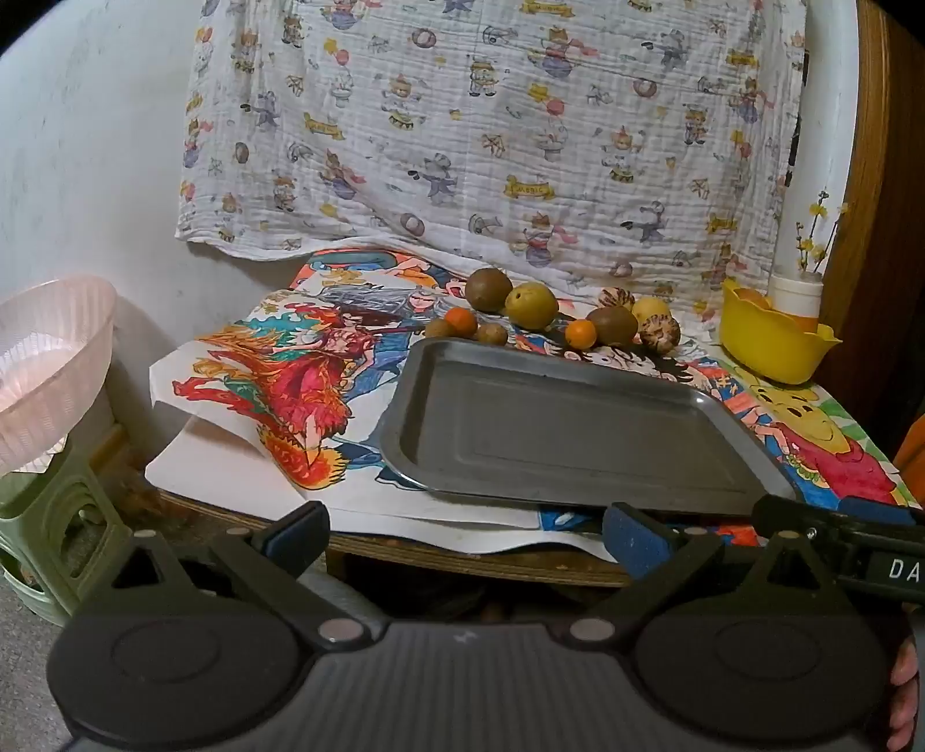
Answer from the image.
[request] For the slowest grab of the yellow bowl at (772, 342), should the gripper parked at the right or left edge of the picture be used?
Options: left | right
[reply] left
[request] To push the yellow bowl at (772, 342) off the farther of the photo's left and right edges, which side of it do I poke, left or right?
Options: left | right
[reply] right
